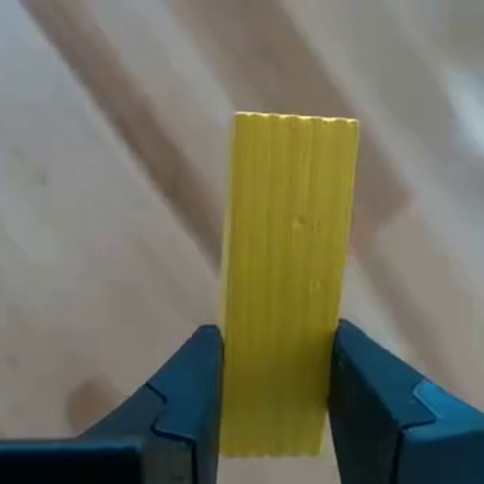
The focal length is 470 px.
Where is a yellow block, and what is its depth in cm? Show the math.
Location: (294, 151)
Endpoints: (269, 454), (297, 116)
Apparent size = sqrt((297 - 269)^2 + (454 - 116)^2) = 339 px
True size ≈ 7.0 cm
Depth = focal length * true size / apparent size = 470 * 7.0 / 339 = 9.7 cm
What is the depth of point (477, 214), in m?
0.206
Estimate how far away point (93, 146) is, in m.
0.168
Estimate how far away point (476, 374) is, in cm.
19.9
